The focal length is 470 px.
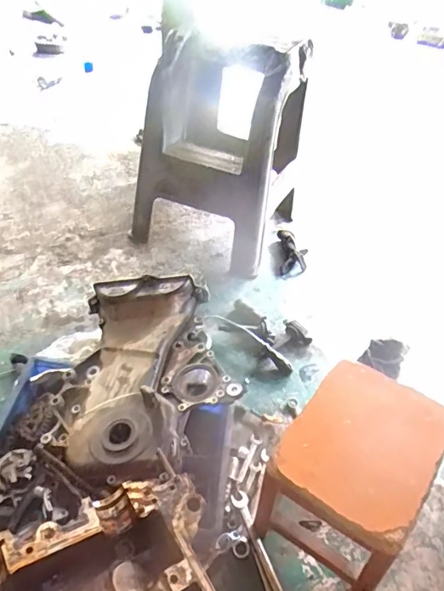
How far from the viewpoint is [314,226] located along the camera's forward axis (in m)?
1.632

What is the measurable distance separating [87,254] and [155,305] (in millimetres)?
574

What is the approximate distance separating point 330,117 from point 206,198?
1.669ft

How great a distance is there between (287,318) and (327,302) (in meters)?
0.160

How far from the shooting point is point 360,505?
0.705 m

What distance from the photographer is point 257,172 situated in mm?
1289

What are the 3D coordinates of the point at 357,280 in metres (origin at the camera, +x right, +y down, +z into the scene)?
(0.432, -0.047, 1.508)

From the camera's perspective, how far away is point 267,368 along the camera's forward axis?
3.846 feet

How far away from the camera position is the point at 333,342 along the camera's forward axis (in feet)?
4.208

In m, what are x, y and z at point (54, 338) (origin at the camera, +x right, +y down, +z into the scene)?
(-0.410, 0.105, 1.156)

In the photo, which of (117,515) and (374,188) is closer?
(117,515)

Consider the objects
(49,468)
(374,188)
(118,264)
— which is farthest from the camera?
(374,188)

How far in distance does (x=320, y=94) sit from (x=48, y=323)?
1.053 metres

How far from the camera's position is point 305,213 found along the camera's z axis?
1618 mm

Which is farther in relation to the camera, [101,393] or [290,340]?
[290,340]

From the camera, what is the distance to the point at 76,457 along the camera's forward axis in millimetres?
748

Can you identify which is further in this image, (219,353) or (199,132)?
(199,132)

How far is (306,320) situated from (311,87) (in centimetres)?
71.9

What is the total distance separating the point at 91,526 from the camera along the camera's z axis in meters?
0.358

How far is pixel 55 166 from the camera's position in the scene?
5.988ft

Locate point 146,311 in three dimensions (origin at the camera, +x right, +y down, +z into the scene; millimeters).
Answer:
(-148, 31, 933)

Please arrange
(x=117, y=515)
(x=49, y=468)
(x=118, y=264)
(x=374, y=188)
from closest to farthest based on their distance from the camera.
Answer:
(x=117, y=515)
(x=49, y=468)
(x=118, y=264)
(x=374, y=188)

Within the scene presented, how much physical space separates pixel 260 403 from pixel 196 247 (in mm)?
598
